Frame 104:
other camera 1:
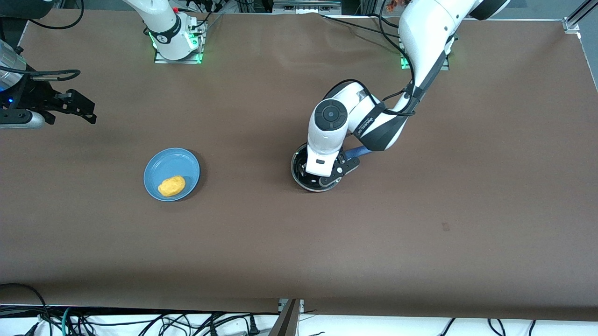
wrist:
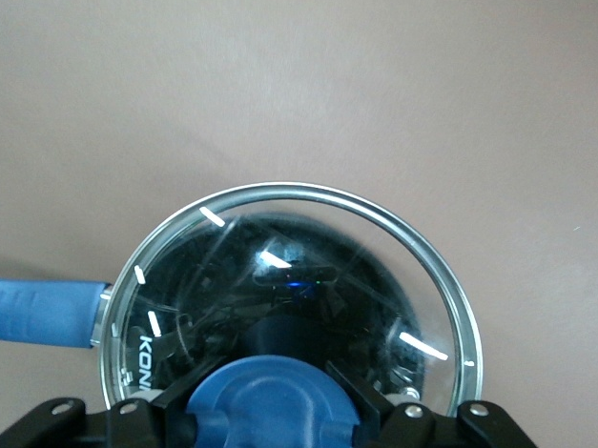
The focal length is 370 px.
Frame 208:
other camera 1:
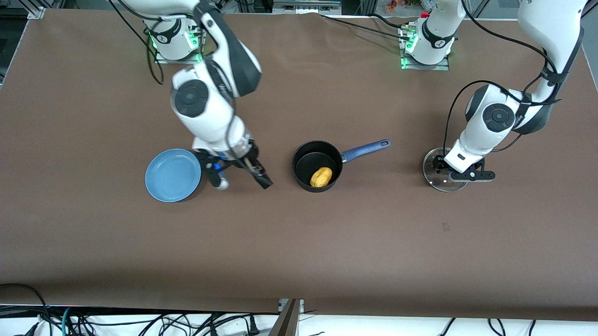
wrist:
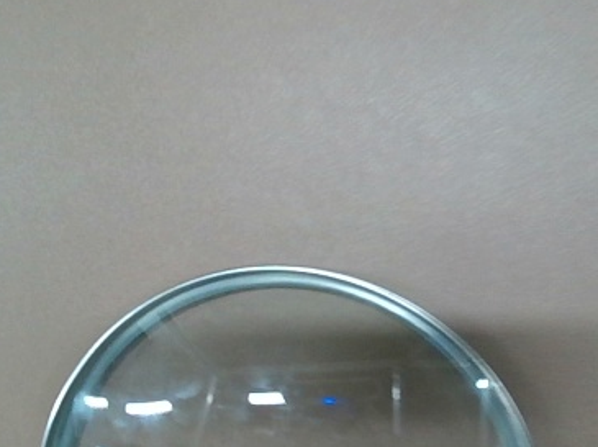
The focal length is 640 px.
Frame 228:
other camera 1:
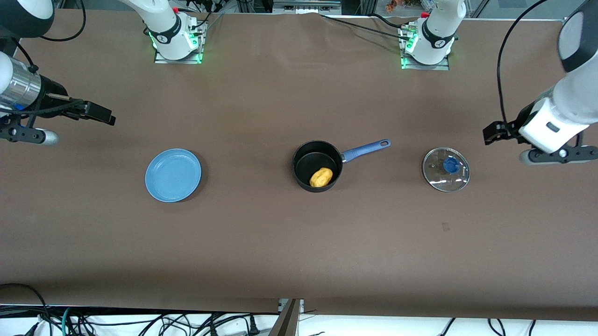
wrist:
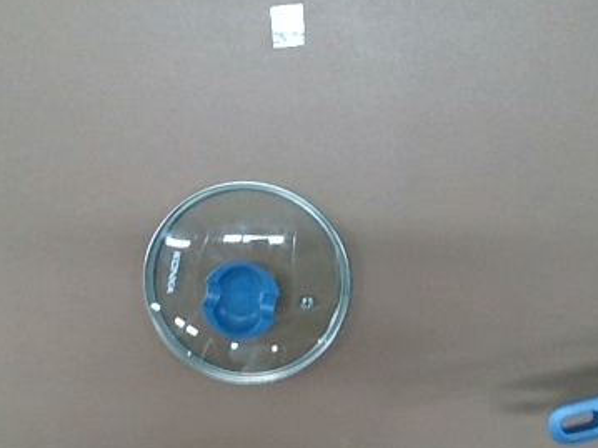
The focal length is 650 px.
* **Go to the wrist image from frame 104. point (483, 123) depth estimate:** 26.4 centimeters
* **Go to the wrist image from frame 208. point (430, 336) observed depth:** 20.3 centimeters
